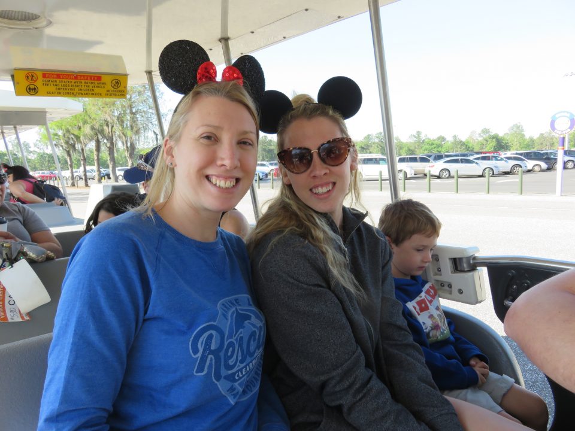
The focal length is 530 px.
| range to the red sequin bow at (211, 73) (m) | 0.94 |
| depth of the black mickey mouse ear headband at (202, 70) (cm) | 94 |
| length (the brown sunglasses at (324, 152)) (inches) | 6 |
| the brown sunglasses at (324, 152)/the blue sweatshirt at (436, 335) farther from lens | blue sweatshirt |
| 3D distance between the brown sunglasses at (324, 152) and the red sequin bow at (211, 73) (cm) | 25 |
